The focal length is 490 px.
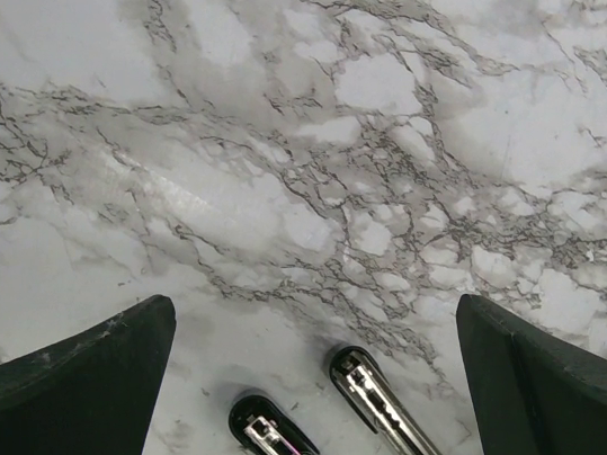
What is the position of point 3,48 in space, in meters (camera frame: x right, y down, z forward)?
(-0.158, -0.095, 0.273)

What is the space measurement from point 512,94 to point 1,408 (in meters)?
0.345

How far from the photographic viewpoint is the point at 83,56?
28.0 cm

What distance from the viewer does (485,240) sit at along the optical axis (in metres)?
0.329

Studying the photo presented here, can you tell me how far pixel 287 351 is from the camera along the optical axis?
302 millimetres

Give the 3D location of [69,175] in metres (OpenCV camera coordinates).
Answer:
(-0.128, -0.029, 0.279)

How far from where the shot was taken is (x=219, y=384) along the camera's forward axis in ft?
0.963

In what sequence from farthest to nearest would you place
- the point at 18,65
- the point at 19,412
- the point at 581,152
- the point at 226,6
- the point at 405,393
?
the point at 581,152
the point at 405,393
the point at 226,6
the point at 18,65
the point at 19,412

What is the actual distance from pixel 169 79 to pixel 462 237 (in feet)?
0.688

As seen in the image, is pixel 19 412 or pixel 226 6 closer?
pixel 19 412

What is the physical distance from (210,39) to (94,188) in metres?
0.109

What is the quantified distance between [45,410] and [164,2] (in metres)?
0.262

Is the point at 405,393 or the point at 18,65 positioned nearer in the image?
the point at 18,65

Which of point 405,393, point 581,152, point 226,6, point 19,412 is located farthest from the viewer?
point 581,152

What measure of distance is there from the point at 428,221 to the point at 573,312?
0.137m

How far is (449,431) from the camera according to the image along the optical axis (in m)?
0.323

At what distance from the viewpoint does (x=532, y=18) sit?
0.337 meters

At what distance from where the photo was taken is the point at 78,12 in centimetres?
28.0

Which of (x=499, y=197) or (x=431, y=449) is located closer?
(x=431, y=449)

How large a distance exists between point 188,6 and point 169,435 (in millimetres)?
251

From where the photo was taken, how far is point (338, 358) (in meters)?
0.286

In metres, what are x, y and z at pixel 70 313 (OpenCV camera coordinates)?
(-0.129, 0.048, 0.278)

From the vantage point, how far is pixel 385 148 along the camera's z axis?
12.40 inches
